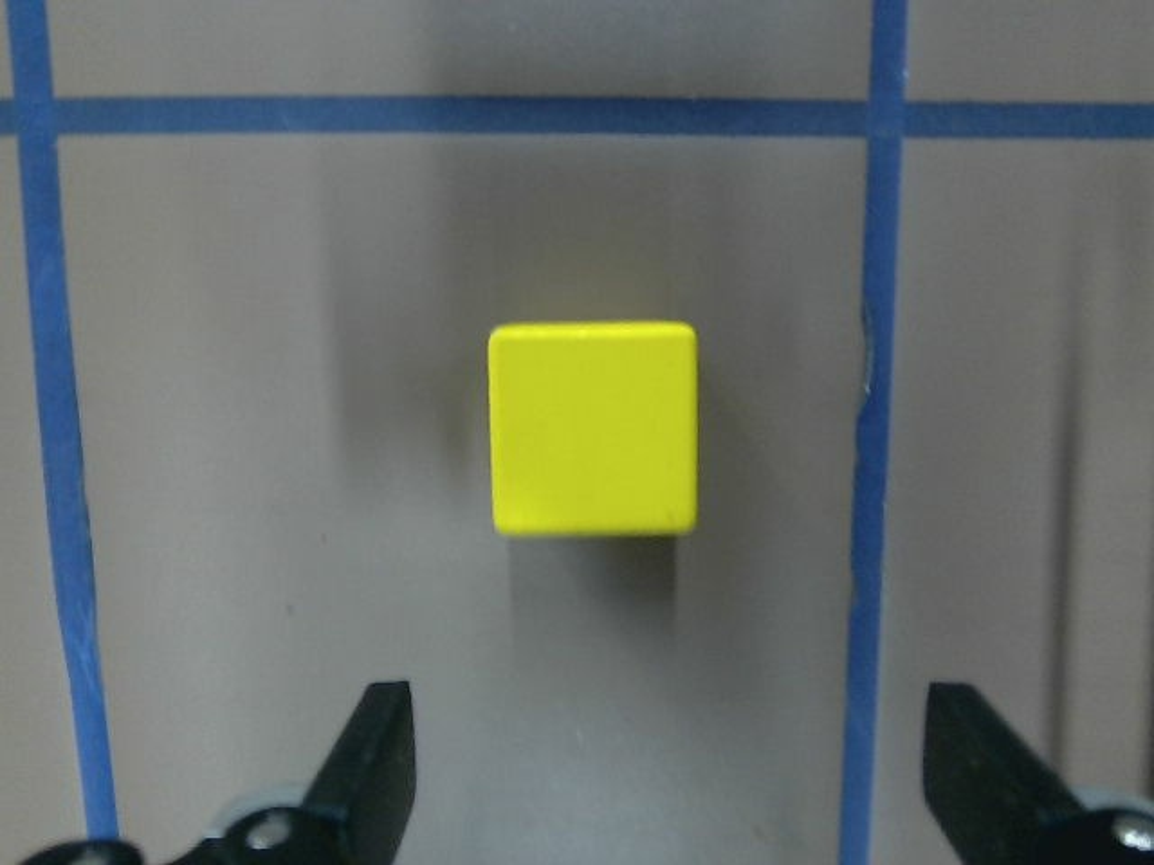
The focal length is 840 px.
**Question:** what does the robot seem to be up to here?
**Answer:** getting ready to pick something up

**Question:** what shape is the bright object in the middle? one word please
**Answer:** cube

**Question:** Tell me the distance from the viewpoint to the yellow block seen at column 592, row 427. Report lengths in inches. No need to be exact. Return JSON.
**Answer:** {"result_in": 8}

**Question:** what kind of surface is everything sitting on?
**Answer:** a grey surface with blue lines

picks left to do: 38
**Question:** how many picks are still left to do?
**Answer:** 38 picks

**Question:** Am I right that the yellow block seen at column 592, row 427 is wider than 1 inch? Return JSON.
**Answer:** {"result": true}

